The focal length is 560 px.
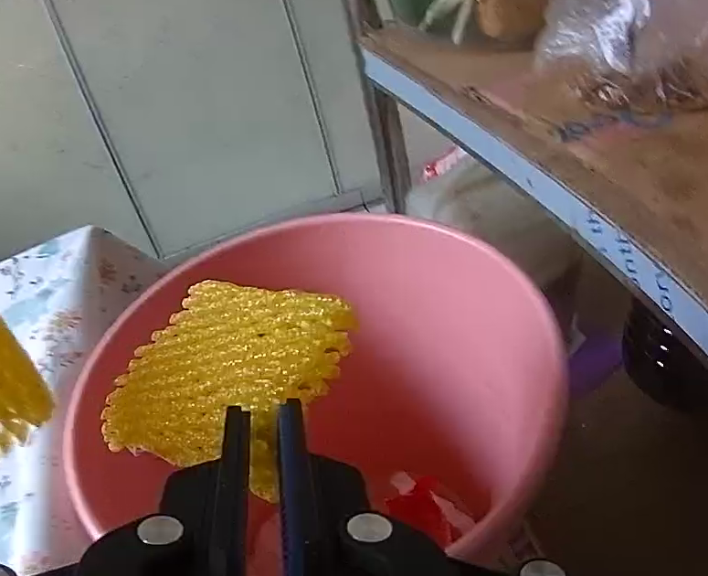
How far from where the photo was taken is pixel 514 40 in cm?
39.6

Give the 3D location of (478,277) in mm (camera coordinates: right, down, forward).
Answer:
(63, -5, 279)

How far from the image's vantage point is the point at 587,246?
29.6 cm

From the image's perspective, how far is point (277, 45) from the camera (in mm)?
946

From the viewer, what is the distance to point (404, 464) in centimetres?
36.7

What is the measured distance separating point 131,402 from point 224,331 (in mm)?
34

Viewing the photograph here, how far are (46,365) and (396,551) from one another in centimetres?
26.3

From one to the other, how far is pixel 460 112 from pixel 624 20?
0.15m

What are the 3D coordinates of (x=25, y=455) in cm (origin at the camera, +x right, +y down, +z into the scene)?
(-15.5, 8.3, 22.8)

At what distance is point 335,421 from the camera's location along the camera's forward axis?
0.37 metres

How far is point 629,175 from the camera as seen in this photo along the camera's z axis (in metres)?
0.25

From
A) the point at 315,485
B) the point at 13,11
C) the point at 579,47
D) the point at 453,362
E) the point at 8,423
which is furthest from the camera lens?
the point at 13,11

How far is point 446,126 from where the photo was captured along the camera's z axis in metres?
0.42

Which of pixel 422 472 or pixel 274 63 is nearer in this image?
pixel 422 472

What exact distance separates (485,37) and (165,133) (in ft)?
2.40

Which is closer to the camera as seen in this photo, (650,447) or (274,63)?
(650,447)

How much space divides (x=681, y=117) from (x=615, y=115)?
4.1cm

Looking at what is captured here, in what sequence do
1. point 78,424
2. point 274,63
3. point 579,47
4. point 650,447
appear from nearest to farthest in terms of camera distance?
point 78,424, point 579,47, point 650,447, point 274,63

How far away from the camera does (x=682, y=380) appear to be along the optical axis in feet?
1.77

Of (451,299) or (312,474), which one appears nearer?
(312,474)

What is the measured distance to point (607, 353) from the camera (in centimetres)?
65.5

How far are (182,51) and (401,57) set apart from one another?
606mm

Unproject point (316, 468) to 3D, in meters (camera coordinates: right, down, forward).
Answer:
(-0.006, 0.032, 0.097)
